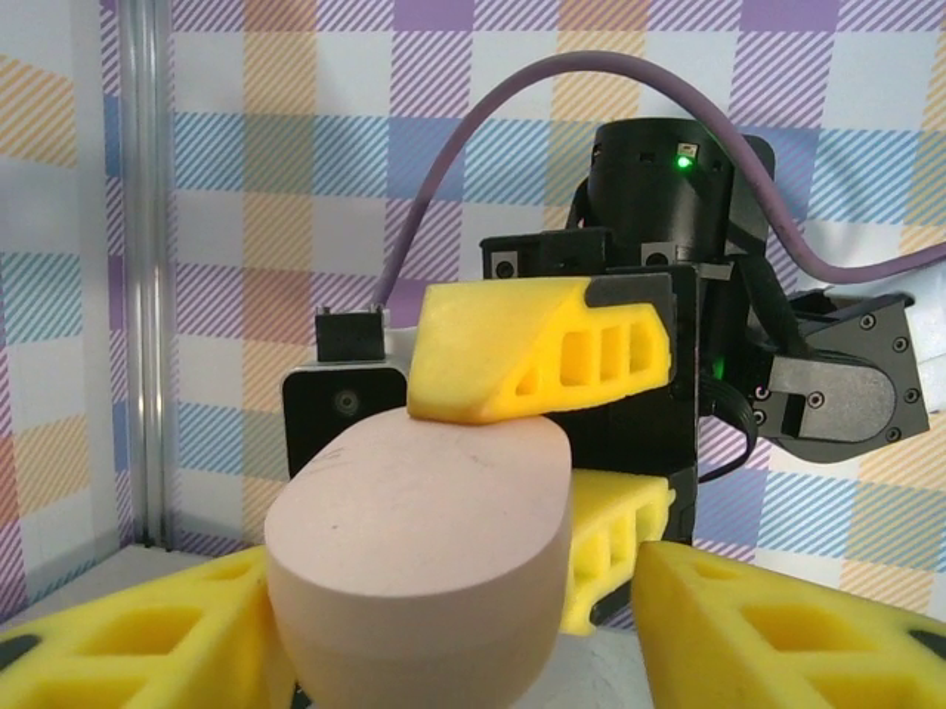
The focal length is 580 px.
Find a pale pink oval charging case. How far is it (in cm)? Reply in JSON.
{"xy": [419, 538], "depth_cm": 6.8}
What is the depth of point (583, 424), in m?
0.150
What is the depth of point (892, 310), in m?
0.224
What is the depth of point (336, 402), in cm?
18.5
